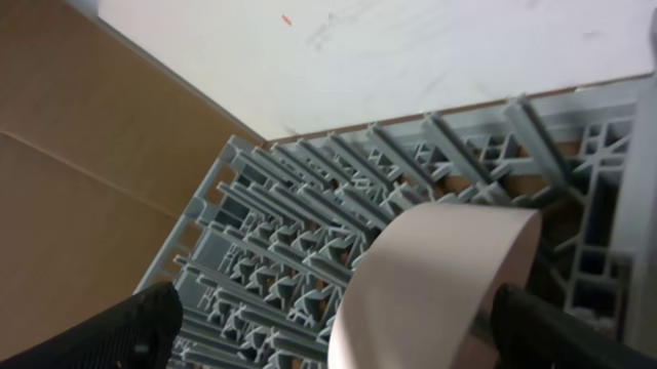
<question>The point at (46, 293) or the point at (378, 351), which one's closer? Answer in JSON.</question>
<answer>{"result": "point at (378, 351)"}</answer>
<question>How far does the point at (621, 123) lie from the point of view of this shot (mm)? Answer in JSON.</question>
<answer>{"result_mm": 200}</answer>
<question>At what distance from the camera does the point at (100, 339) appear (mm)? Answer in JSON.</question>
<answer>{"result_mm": 67}</answer>
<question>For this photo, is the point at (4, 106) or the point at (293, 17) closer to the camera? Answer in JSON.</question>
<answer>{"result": "point at (293, 17)"}</answer>
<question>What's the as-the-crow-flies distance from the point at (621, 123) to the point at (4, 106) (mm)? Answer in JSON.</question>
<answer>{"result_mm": 691}</answer>
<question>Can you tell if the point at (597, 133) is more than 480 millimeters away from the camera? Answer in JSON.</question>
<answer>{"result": false}</answer>
